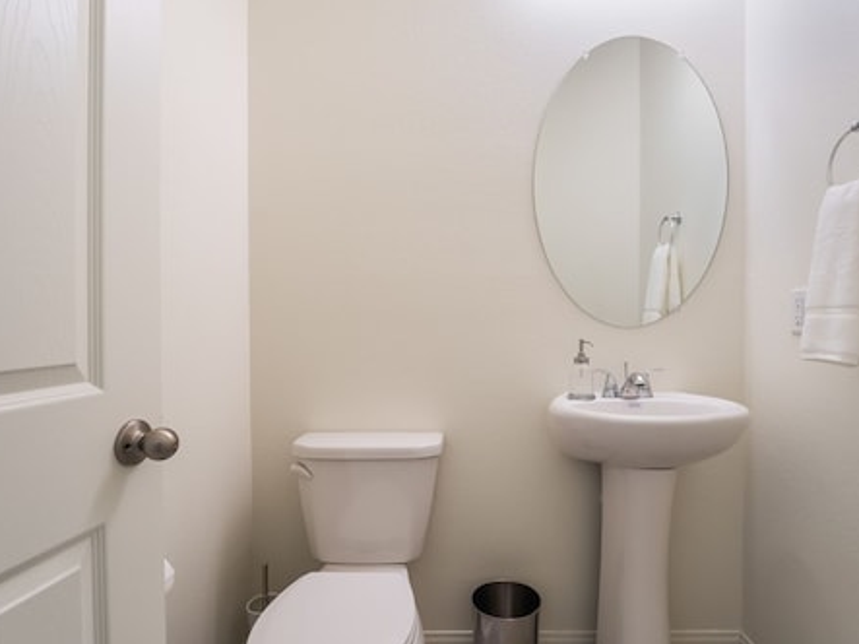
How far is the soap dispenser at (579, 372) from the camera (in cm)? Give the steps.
Edges: (581, 338), (581, 400)
Real size ≈ 18.6 cm
Size in pixels = 400 − 338 = 62 px
Focal length ≈ 490 px
Distance = focal length × real size / size in pixels = 490 × 18.6 / 62 = 147.0 cm
